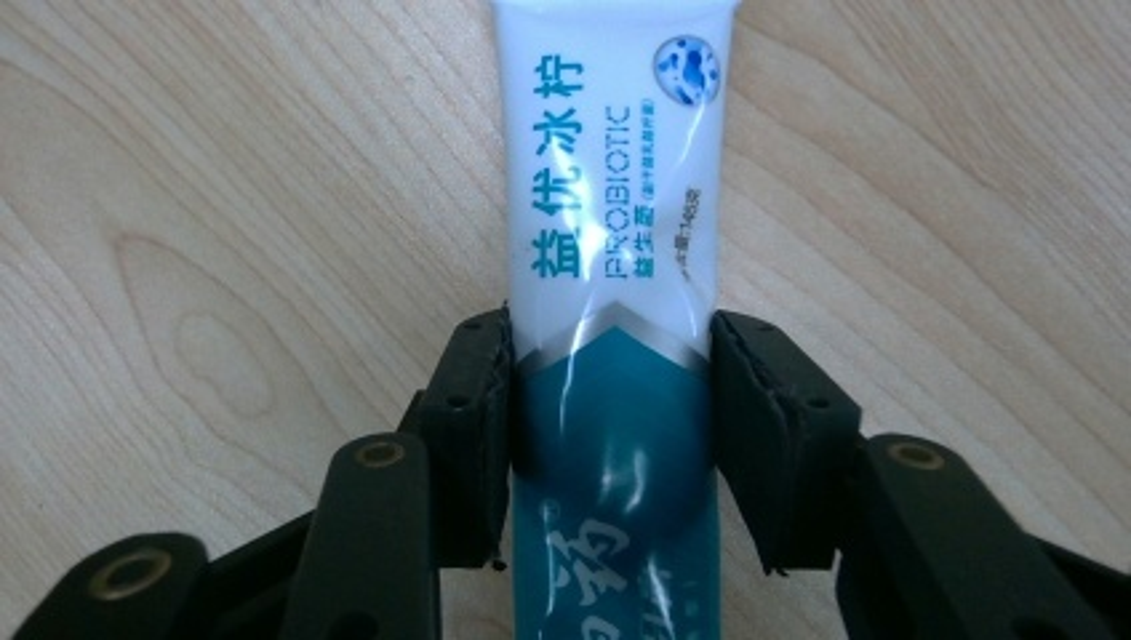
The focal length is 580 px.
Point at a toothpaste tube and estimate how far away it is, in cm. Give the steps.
Position in the image: (614, 62)
Edges: (513, 320), (708, 320)
Span in pixels = 708 - 513 = 195 px
Physical span ~ 2.9 cm
Distance = focal length * physical span / span in pixels = 580 * 2.9 / 195 = 8.6 cm
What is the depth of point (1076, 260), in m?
0.11
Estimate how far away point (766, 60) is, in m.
0.11
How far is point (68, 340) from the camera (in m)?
0.11
